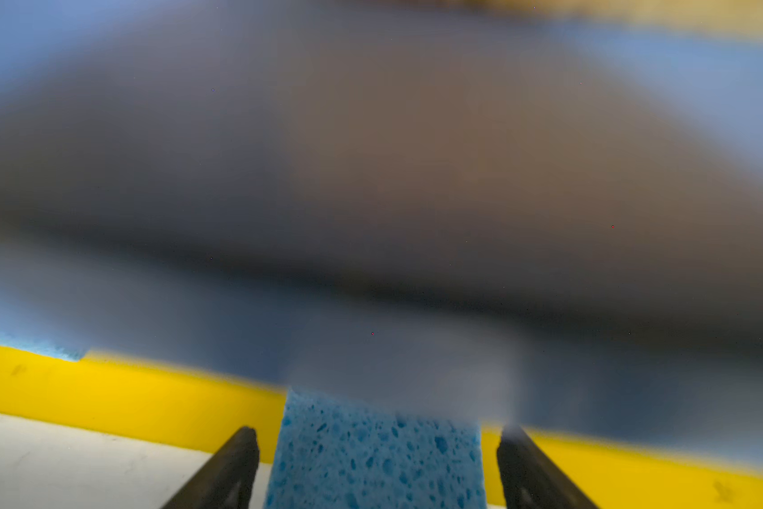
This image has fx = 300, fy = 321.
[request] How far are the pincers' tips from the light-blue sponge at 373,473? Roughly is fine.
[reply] 2 cm
